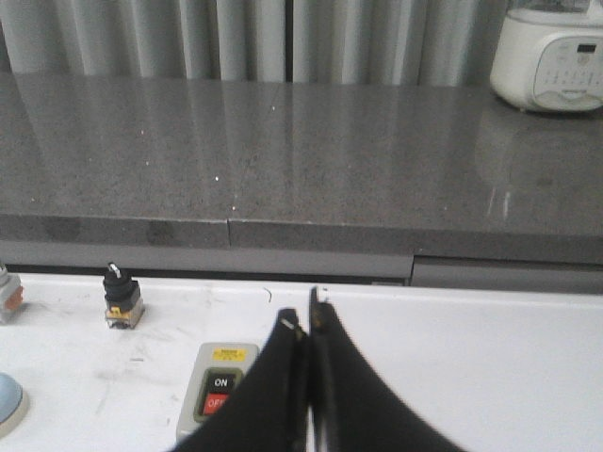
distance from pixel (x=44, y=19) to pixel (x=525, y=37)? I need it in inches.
roughly 41.0 in
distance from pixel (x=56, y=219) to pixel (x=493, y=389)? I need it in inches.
roughly 20.0 in
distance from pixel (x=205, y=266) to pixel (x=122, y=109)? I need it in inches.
roughly 17.6 in
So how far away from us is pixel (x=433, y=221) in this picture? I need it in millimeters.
542 mm from the camera.
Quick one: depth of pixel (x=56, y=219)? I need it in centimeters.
About 54.5 cm from the camera.
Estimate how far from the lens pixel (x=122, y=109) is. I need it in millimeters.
It's roughly 880 mm from the lens.
